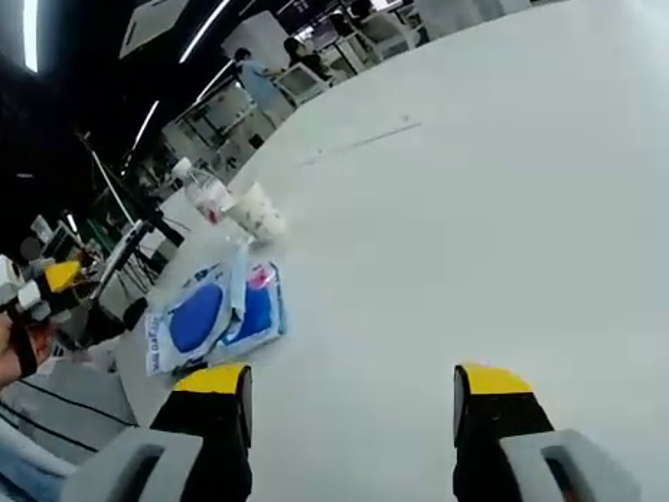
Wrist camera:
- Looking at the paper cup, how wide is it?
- About 54 mm
